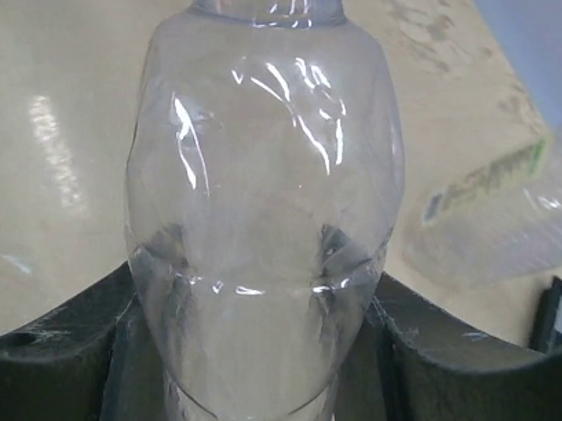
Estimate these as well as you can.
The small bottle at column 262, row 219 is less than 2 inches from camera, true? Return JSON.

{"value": false}

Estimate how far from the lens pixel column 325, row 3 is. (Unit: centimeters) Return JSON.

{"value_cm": 8.3}

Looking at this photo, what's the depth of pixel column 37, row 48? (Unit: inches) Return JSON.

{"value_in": 16.7}

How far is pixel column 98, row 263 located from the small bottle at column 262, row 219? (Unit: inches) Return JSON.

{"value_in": 13.5}

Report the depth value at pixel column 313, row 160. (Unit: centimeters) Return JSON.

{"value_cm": 8.3}

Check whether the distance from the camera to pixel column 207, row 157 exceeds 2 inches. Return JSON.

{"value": true}

